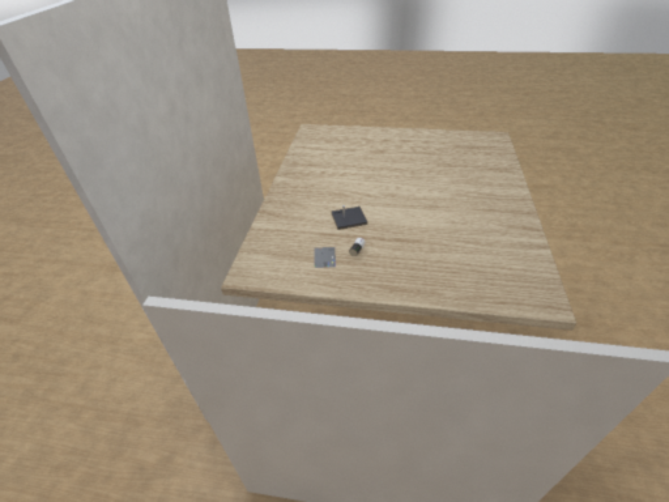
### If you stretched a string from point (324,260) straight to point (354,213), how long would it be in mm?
208 millimetres.

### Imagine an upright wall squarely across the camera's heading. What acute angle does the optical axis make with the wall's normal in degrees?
43°.

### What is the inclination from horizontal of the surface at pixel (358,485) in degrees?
90°.

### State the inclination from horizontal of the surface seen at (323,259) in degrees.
13°.

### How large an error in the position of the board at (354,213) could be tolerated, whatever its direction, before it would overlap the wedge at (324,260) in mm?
87 millimetres.

